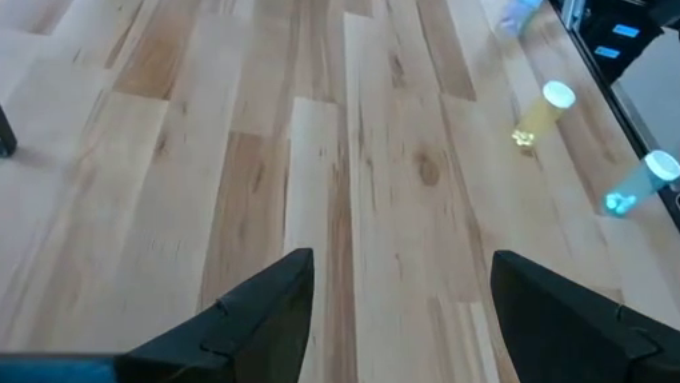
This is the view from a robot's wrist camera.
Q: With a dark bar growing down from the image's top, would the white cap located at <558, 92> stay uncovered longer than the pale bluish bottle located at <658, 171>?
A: No
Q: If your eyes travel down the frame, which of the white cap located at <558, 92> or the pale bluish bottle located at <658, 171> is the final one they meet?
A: The pale bluish bottle
